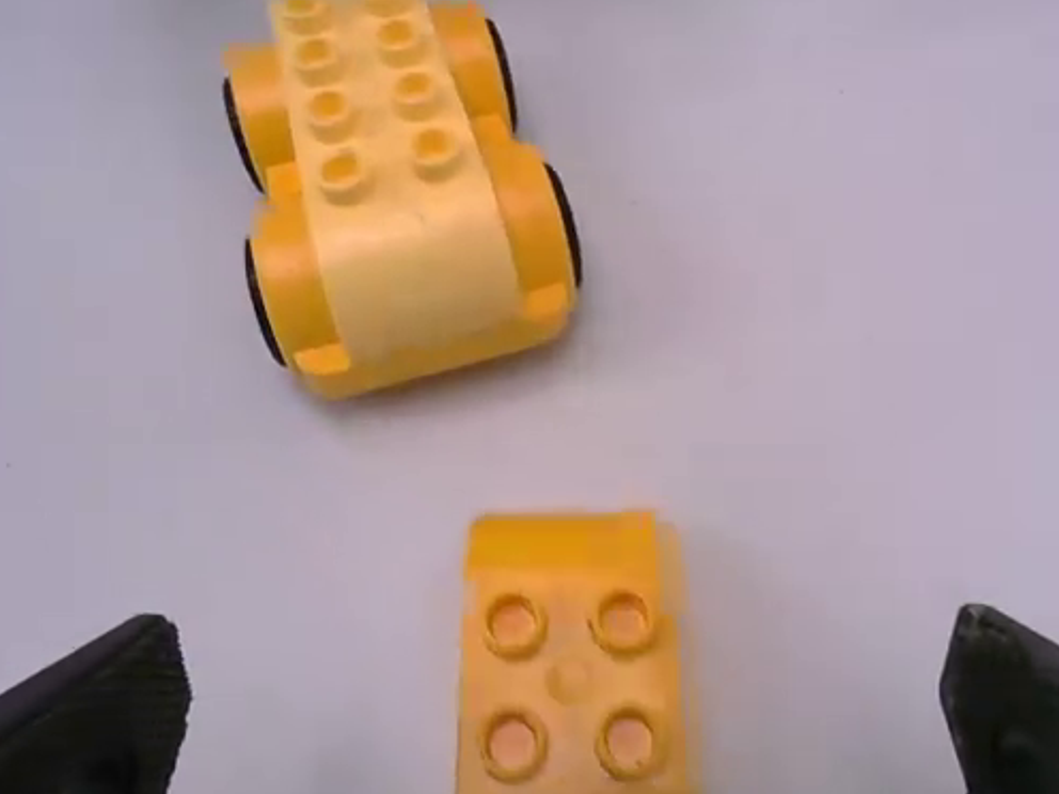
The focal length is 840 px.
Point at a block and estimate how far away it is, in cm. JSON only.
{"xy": [573, 686], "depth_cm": 11.5}
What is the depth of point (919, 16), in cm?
22.5
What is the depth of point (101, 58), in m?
0.228
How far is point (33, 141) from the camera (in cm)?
21.2
